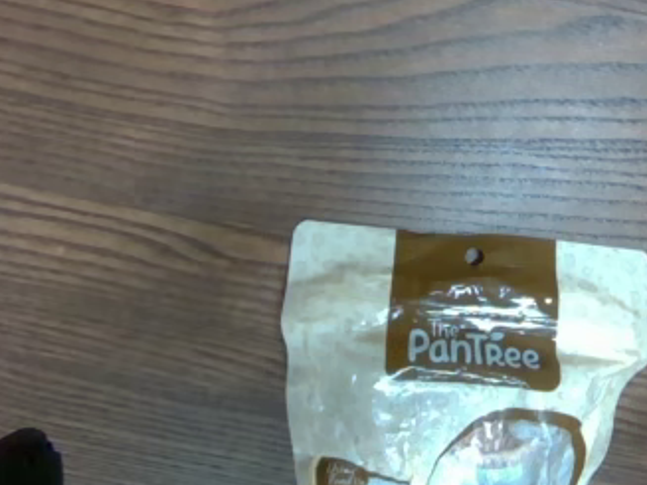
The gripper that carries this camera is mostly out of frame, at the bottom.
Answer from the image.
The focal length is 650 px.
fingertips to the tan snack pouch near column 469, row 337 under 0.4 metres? yep
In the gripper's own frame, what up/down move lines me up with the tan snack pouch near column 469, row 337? 0.078 metres down
